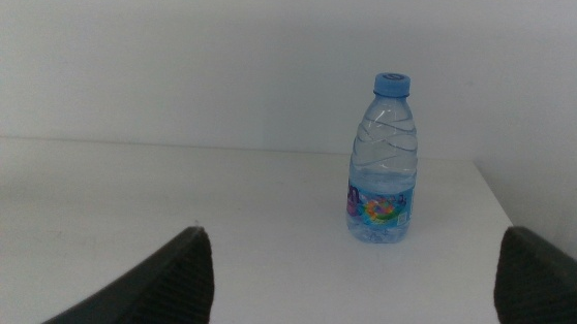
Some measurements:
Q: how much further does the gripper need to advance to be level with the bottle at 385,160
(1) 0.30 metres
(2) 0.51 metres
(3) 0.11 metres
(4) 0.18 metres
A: 1
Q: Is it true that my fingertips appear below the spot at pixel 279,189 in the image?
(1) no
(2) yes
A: 2
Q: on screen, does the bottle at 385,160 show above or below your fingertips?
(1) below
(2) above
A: 2
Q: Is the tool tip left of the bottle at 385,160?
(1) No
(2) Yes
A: 2
